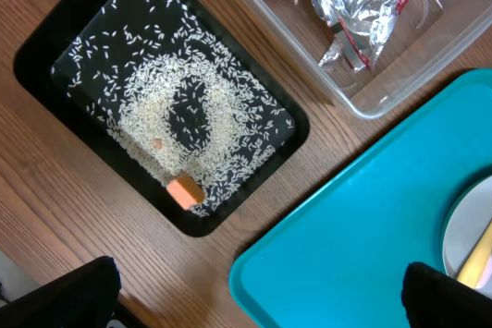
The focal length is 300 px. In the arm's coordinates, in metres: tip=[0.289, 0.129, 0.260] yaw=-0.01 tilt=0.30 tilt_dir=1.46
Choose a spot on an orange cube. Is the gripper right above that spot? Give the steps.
Orange cube: at (183, 188)
Where the gripper would land: (254, 161)
Error right in the image ≈ -0.077 m
Error up in the image ≈ -0.026 m
Image right, in the arm's axes = (cos(yaw), sin(yaw)) = (cos(-0.01), sin(-0.01)) = (1.000, -0.010)
Image up, in the arm's axes = (-sin(yaw), cos(yaw)) = (0.010, 1.000)
Move = error right · image right + error up · image up = -0.077 · (1.000, -0.010) + (-0.026) · (0.010, 1.000) = (-0.077, -0.025) m
Goal = tip + move = (0.289, 0.129) + (-0.077, -0.025) = (0.212, 0.104) m
Length of the move = √((-0.077)² + (-0.025)²) = 0.081 m
Lined up (within 0.02 m)? 0.081 ≥ 0.02, so no
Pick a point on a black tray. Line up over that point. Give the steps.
Black tray: at (70, 17)
Where the gripper would land: (254, 161)
Error right in the image ≈ -0.191 m
Error up in the image ≈ 0.152 m
Image right, in the arm's axes = (cos(yaw), sin(yaw)) = (cos(-0.01), sin(-0.01)) = (1.000, -0.010)
Image up, in the arm's axes = (-sin(yaw), cos(yaw)) = (0.010, 1.000)
Move = error right · image right + error up · image up = -0.191 · (1.000, -0.010) + 0.152 · (0.010, 1.000) = (-0.189, 0.154) m
Goal = tip + move = (0.289, 0.129) + (-0.189, 0.154) = (0.100, 0.283) m
Length of the move = √((-0.189)² + 0.154²) = 0.244 m
Lined up before the move (within 0.02 m)? 0.244 ≥ 0.02, so no
